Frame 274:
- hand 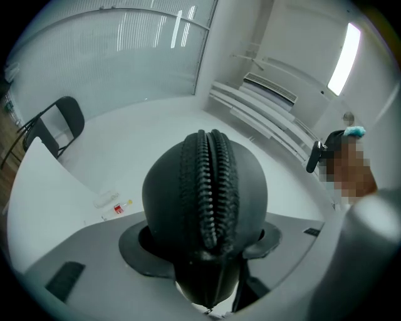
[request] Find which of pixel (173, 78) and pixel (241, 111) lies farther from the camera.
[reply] Pixel (241, 111) is more distant.
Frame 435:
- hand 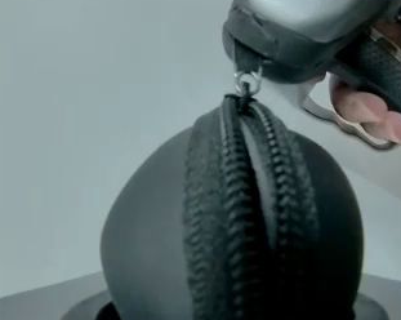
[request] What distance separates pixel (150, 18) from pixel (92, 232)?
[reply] Just about 84.8 cm.
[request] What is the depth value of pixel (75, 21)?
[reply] 54.9 cm.
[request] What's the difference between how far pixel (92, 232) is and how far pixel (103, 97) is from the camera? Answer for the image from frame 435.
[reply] Roughly 15.4 cm.
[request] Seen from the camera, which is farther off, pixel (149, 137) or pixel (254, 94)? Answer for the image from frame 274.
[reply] Looks like pixel (254, 94).
